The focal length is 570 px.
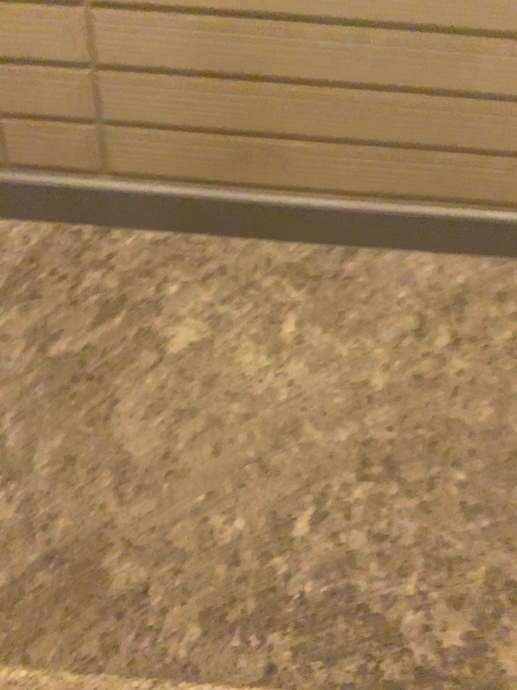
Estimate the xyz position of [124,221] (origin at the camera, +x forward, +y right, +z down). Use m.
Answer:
(3.67, -0.86, -0.75)

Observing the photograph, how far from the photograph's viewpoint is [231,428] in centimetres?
243

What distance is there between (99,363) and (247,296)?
939mm

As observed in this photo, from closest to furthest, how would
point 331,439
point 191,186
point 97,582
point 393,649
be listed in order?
point 393,649, point 97,582, point 331,439, point 191,186

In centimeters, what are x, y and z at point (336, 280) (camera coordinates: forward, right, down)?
(344, 48, -34)

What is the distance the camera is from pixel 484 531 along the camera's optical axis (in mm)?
2100

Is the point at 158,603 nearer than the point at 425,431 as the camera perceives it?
Yes

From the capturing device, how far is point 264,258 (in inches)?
140

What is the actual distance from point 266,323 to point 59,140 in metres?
1.69

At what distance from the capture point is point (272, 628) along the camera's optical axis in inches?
69.8

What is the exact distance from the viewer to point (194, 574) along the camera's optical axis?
1897 millimetres

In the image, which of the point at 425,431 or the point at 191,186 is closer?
the point at 425,431

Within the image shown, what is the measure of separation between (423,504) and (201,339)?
132cm

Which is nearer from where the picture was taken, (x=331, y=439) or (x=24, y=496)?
(x=24, y=496)

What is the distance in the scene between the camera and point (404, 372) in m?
2.79

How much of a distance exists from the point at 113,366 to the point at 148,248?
1.12 m

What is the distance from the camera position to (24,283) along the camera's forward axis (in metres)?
3.20

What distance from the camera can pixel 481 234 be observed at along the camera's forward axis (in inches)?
143

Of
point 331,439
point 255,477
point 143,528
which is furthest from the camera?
point 331,439

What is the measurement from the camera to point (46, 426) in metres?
2.38

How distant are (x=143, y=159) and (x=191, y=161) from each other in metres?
0.29

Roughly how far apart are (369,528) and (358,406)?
633mm

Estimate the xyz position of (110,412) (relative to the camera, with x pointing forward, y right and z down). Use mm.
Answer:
(2457, -631, 321)
